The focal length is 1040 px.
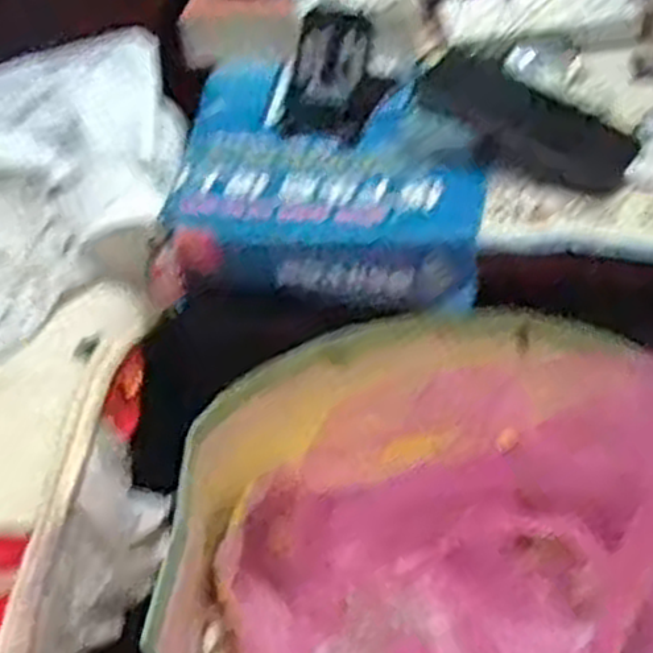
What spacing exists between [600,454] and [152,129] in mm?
411

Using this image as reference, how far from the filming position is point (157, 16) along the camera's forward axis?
92.3 centimetres

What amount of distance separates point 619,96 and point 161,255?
377 millimetres

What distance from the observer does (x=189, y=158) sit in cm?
78.8

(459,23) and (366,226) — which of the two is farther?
(459,23)

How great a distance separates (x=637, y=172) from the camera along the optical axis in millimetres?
704

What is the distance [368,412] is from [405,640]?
0.154m

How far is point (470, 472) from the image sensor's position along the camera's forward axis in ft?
2.201

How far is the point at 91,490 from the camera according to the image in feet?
2.335

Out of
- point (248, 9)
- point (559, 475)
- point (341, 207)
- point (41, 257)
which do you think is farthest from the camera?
point (248, 9)

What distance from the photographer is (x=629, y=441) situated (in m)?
0.649

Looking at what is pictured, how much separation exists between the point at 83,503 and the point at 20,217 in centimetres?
26.6

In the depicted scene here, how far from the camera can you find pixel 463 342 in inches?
27.36

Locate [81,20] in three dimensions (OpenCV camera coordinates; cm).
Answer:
(-22.2, -27.7, 93.0)

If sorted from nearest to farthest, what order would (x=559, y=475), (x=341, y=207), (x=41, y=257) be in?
(x=559, y=475) < (x=341, y=207) < (x=41, y=257)

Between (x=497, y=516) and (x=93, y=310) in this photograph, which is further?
(x=93, y=310)

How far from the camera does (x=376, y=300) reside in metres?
0.716

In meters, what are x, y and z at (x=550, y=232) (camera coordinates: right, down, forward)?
(0.145, -0.061, 0.668)

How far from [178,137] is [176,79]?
0.125 meters

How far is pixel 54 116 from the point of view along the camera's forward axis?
86.3cm

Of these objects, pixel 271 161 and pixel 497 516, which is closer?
pixel 497 516

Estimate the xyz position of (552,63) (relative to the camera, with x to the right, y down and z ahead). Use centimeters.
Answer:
(18.0, -21.0, 82.1)

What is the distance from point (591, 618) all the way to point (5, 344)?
435 mm
